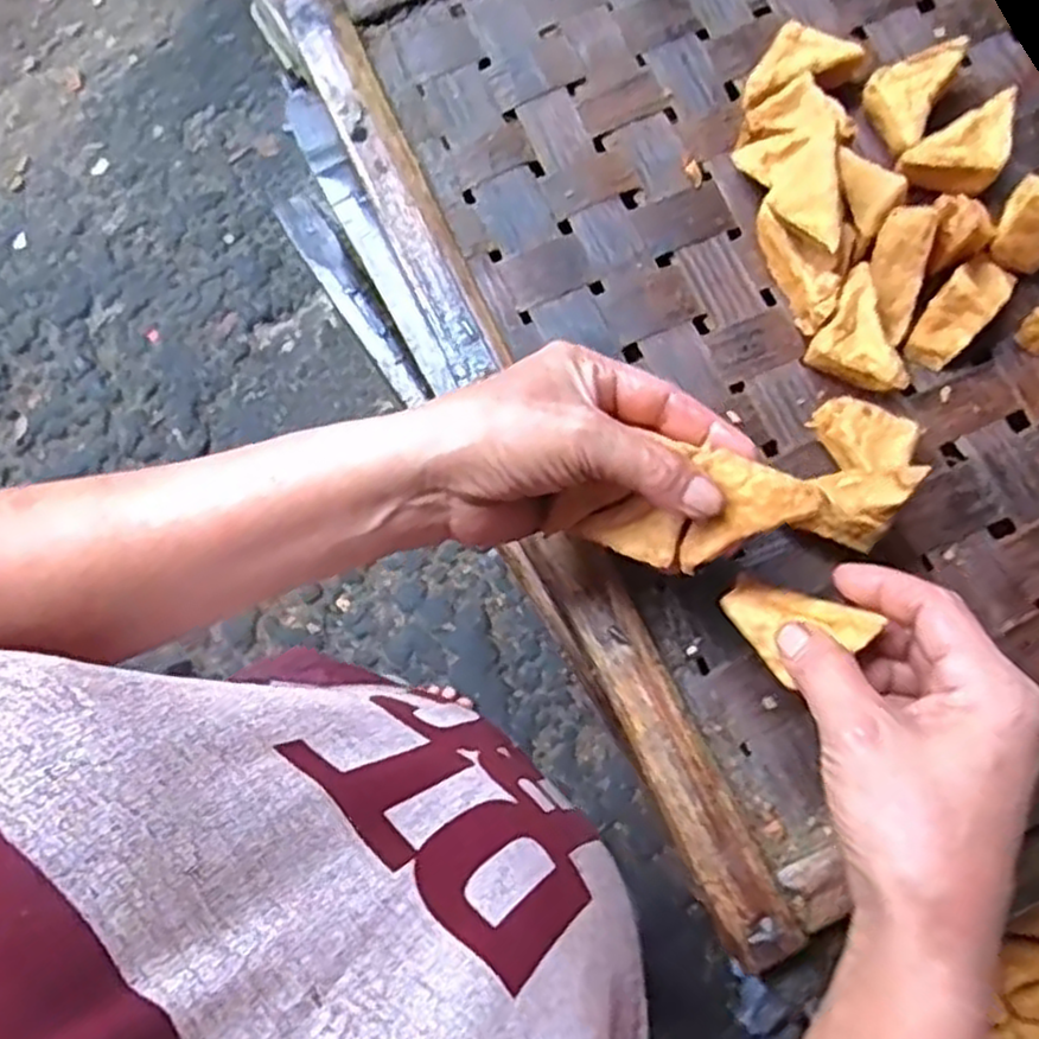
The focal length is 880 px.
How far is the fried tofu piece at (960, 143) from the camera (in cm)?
49.3
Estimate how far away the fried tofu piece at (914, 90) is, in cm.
50.1
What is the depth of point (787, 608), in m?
0.365
